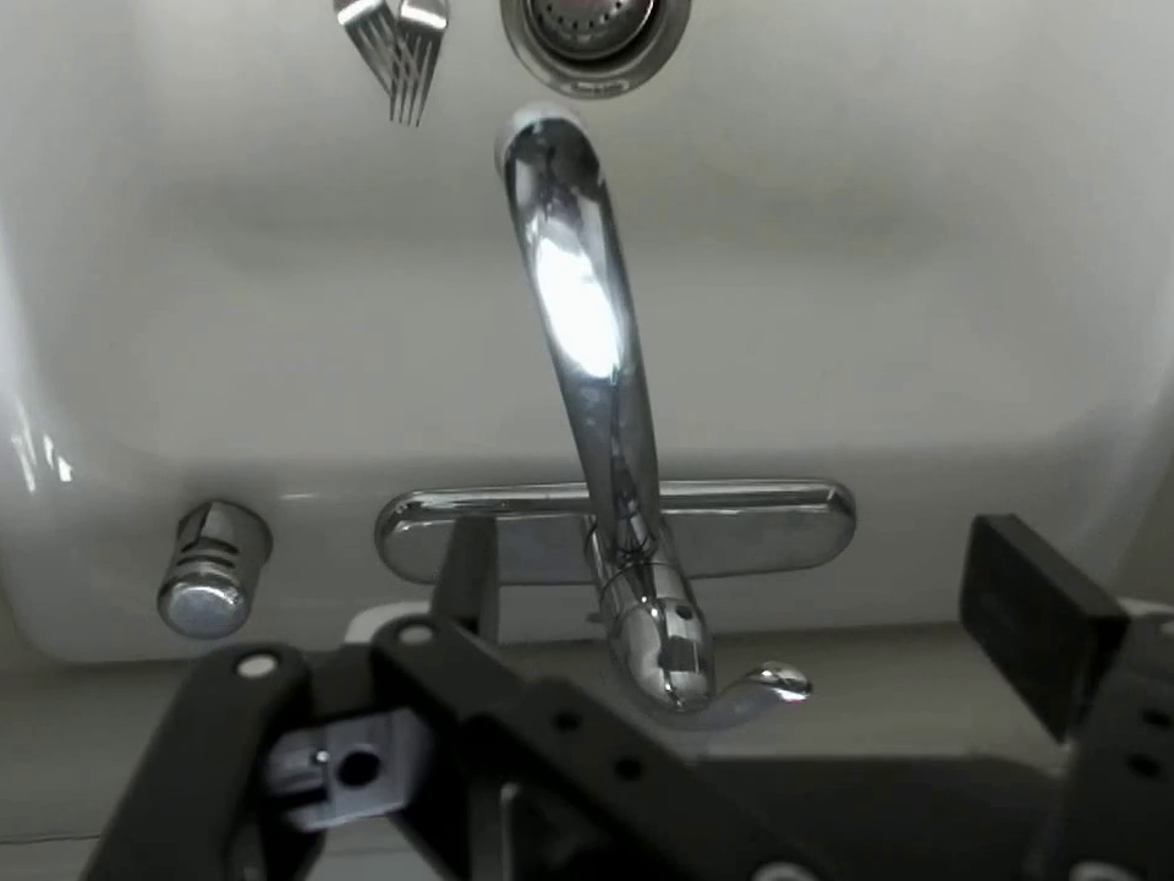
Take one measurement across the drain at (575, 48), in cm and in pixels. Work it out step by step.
True size ≈ 9.7 cm
Edge pixels: (514, 48), (674, 48)
Size in the image = 674 − 514 = 160 px
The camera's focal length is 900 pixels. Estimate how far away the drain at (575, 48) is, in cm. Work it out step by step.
Depth = focal length × true size ÷ size in the image = 900 × 9.7 ÷ 160 = 54.6 cm
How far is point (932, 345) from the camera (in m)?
0.514
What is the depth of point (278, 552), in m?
0.465
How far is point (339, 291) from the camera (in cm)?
48.2
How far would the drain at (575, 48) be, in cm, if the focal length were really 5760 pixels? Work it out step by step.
Depth = focal length × true size ÷ size in the image = 5760 × 9.7 ÷ 160 = 349.2 cm
